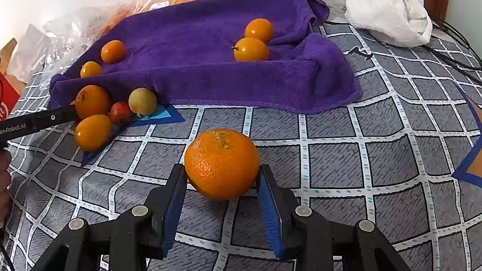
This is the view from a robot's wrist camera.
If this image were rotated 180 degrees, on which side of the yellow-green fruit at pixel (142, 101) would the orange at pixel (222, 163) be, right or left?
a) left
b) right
a)
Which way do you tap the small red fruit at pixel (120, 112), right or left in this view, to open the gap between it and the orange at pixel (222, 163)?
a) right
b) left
b)
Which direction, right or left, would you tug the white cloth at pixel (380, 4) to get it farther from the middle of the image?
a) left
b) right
b)
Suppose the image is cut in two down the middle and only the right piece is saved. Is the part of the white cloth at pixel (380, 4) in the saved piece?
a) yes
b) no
a)
